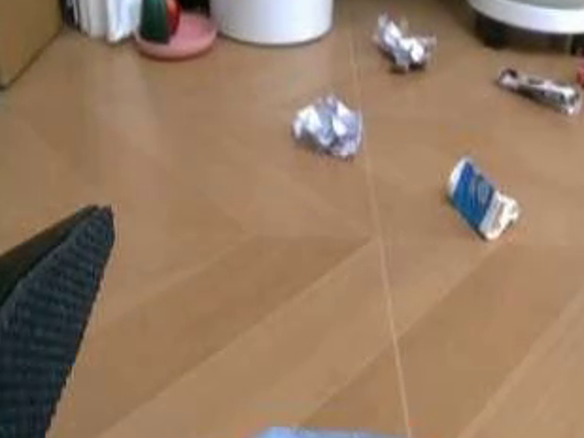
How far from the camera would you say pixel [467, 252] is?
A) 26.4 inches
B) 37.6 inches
B)

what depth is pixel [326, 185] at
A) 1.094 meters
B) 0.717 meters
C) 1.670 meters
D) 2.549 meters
A)

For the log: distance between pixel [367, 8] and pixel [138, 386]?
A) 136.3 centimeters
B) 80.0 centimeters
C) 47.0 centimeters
A)

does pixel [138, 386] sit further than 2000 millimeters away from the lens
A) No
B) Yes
A)

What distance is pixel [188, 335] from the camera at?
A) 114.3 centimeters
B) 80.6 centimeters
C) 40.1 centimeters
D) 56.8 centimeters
B)

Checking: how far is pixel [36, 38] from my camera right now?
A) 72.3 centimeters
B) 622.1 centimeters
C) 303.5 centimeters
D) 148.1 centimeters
D)

